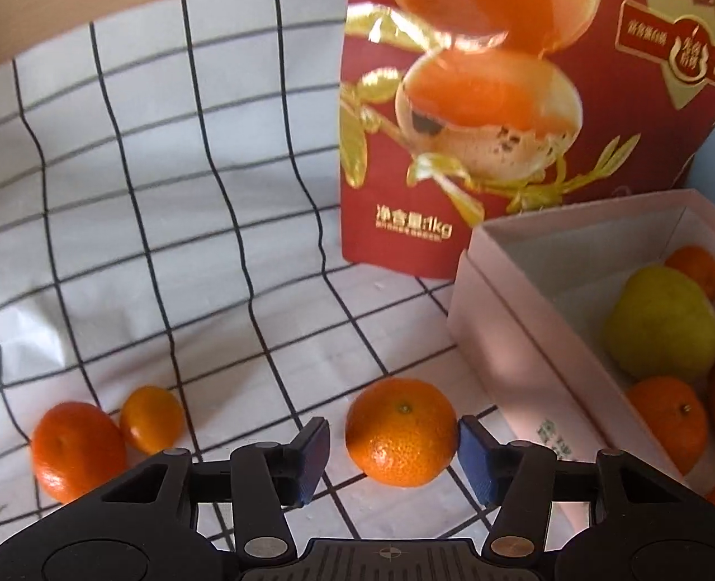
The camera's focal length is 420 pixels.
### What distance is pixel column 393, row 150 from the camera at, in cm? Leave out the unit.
19.2

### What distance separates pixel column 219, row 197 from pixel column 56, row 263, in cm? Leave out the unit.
9.0

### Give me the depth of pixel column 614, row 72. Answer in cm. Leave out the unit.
14.8

